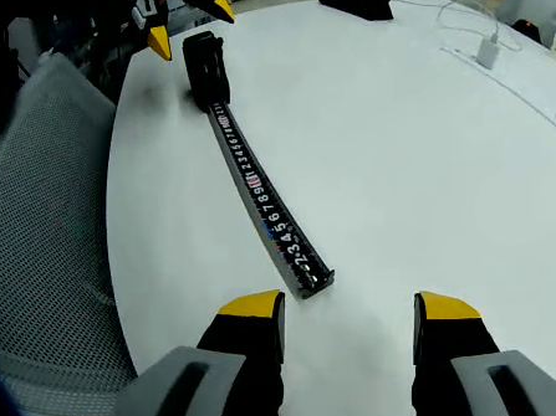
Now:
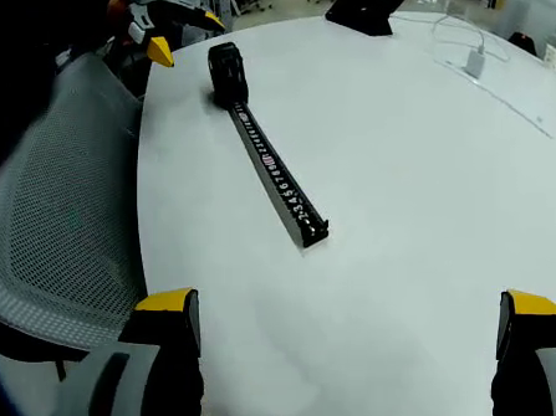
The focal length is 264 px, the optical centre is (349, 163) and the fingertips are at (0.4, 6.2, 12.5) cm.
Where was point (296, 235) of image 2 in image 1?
[291, 278]
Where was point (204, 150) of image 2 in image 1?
[181, 161]
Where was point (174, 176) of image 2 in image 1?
[148, 192]
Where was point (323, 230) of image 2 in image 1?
[327, 279]
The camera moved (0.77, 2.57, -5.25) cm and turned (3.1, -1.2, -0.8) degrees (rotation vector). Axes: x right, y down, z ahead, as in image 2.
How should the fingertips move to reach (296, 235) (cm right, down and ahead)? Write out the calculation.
In image 1: (291, 278)
Lens distortion: too large to triangulate
Depth ≈ 21.4 cm
Right of the camera ≈ -4.5 cm
Down from the camera ≈ 6.1 cm
From the fingertips = (right, down, depth) - fingertips = (-4.5, 6.1, 21.4) - (0.4, 6.2, 12.5) = (-4.9, -0.1, 8.9) cm
Between the fingers? no
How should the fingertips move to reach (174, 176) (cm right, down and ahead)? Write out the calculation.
In image 1: (148, 192)
Lens distortion: too large to triangulate
Depth ≈ 25.1 cm
Right of the camera ≈ -19.8 cm
Down from the camera ≈ 1.5 cm
From the fingertips = (right, down, depth) - fingertips = (-19.8, 1.5, 25.1) - (0.4, 6.2, 12.5) = (-20.2, -4.7, 12.6) cm
Between the fingers? no
